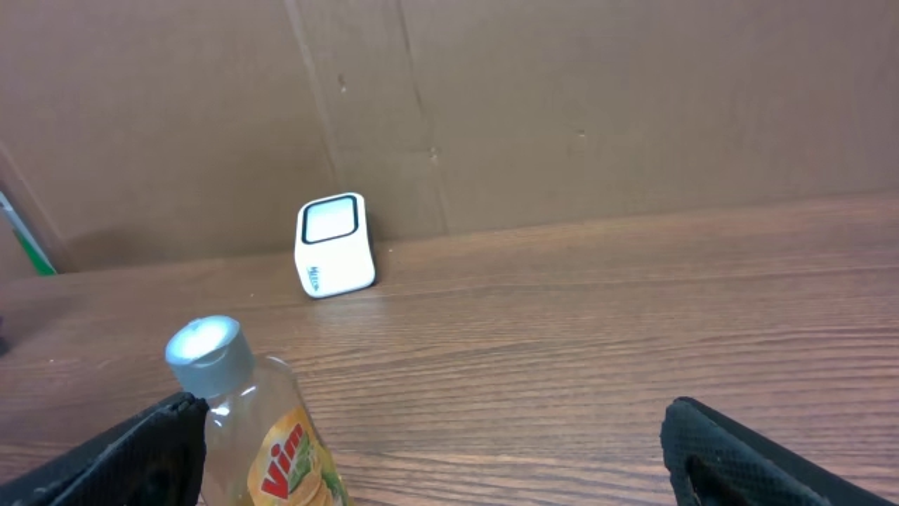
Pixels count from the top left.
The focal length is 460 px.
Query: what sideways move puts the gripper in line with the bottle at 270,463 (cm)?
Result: left: 8.1
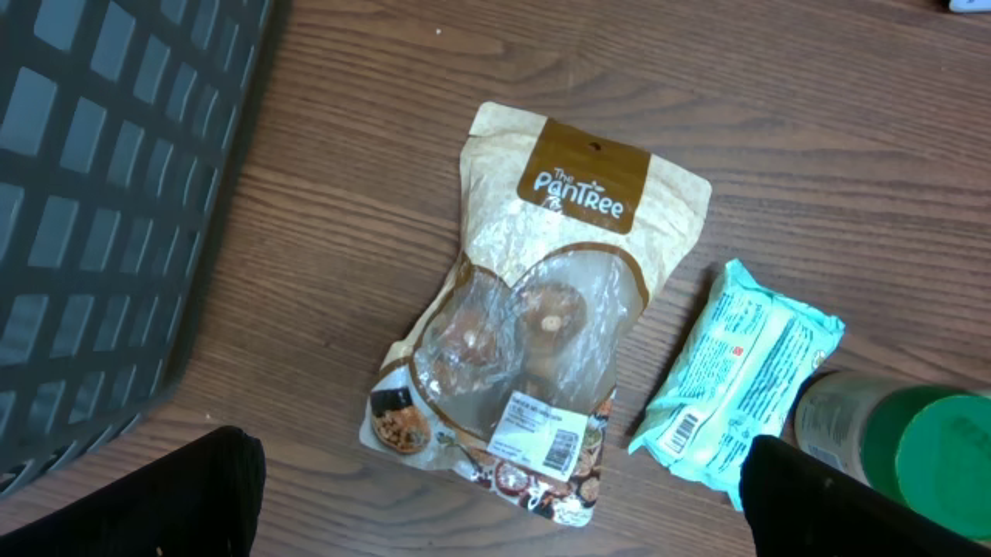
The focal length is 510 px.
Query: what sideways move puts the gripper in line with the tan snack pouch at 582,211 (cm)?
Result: right: 4.9
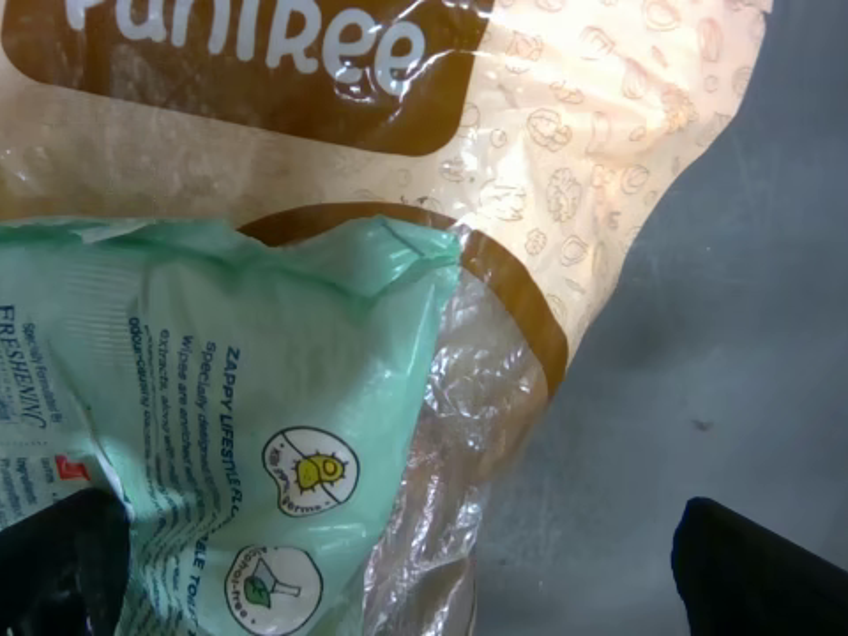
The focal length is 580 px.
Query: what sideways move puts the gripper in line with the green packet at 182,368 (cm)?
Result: left: 2.4
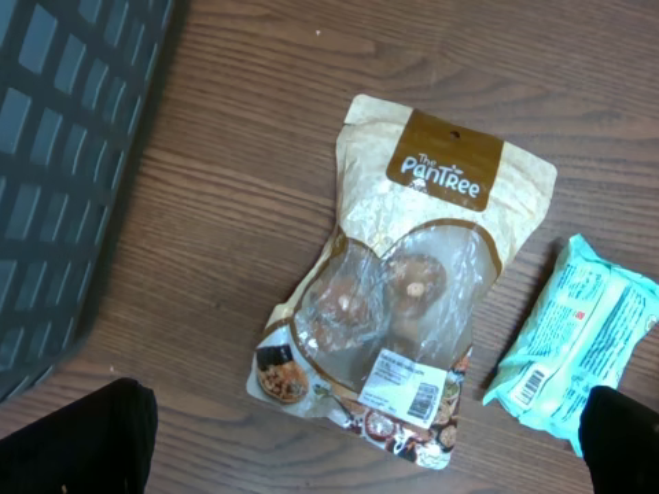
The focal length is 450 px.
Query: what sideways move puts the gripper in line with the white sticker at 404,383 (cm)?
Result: right: 2.6
